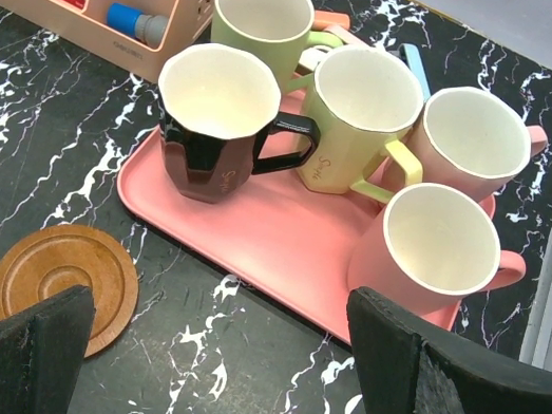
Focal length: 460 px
### so is the pink tray @ (279,232) more than 10 centimetres from the fingertips in a straight line or what?
Yes

### Which sideways direction, as seen in the image, moves the gripper toward the orange-brown coaster @ (68,256)?
Left

### vertically in the picture, does the black mug @ (220,94) go down or up to reach the orange-brown coaster @ (68,256)?
Down

### In the wrist camera's frame, what's the left/right, up/down and forward/back translation from the pink tray @ (279,232) to the yellow mug @ (363,102)? No need to be exact.
6 centimetres right, 10 centimetres up, 5 centimetres back

### Which way along the image's horizontal axis does the black mug @ (220,94) need to go to meet the yellow mug @ (363,102)? Reply with left or right.
Right

### Along the gripper's pointing axis, does a displacement of 47 centimetres leave the fingertips short of the plane level with the black mug @ (220,94)?
No

